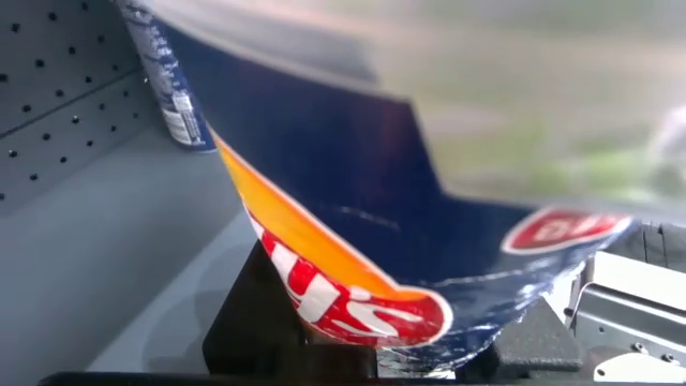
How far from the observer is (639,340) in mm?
373

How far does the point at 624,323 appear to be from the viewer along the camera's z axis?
38.0 centimetres

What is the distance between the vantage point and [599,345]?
38.0cm

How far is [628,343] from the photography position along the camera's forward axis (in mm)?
376

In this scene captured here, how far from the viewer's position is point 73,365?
19.8 centimetres

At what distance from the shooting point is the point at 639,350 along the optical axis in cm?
37.2
